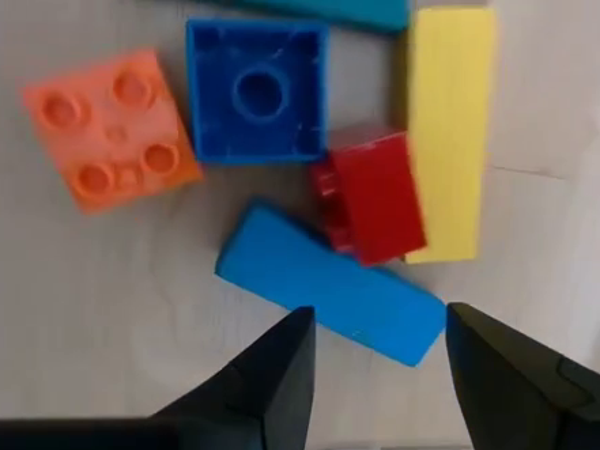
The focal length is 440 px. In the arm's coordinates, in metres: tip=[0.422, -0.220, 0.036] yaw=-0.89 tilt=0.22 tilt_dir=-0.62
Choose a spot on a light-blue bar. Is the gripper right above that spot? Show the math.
Light-blue bar: at (331, 283)
Going straight down, the gripper lands at: (351, 285)
Error right in the picture: about -0.007 m
Error up in the picture: about 0.001 m
Picture right, in the arm's axes = (cos(yaw), sin(yaw)) = (cos(-0.89), sin(-0.89)) = (0.629, -0.777)
Picture up, in the arm's axes = (-sin(yaw), cos(yaw)) = (0.777, 0.629)
Move = error right * picture right + error up * picture up = -0.007 * (0.629, -0.777) + 0.001 * (0.777, 0.629) = (-0.004, 0.006) m
Target = tip + move = (0.422, -0.220) + (-0.004, 0.006) = (0.418, -0.214) m
Length of the move = sqrt((-0.004)^2 + 0.006^2) = 0.007 m
Lined up (within 0.02 m)? 0.007 < 0.02, so yes
